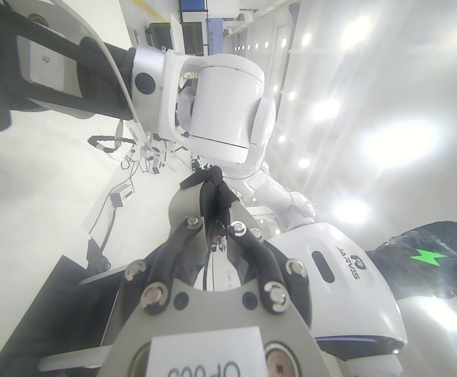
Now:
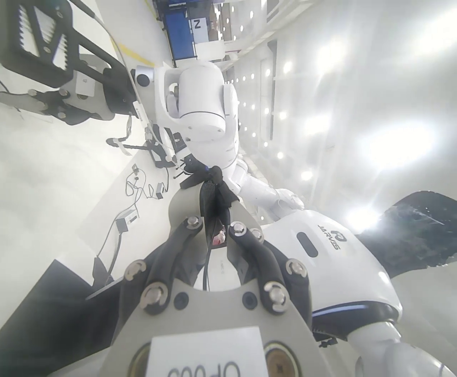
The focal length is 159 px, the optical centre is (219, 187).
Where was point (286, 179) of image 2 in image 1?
[284, 164]
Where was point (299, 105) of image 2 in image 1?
[311, 87]
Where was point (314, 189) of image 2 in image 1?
[309, 178]
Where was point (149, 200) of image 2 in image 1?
[145, 174]
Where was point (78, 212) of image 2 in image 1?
[71, 223]
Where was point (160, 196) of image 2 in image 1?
[157, 171]
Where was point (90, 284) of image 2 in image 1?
[85, 267]
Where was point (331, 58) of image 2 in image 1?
[356, 35]
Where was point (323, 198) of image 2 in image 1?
[317, 188]
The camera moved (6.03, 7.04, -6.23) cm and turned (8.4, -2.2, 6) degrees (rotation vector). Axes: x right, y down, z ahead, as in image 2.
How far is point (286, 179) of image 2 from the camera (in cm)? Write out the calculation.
Same point in image 1: (284, 164)
Lens distortion: small
With the camera's turn undone = (284, 164) rotated by (-8.4, 2.2, -6) degrees = (289, 180)
Parallax in x = 289 - 286 = 3 px, too small to triangulate
Estimated depth ~ 532.7 cm
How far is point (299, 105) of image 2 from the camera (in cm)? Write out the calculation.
Same point in image 1: (311, 87)
Lens distortion: small
With the camera's turn undone = (311, 87) rotated by (-8.4, 2.2, -6) degrees = (302, 107)
Parallax in x = 302 - 299 = 3 px, too small to triangulate
Estimated depth ~ 445.6 cm
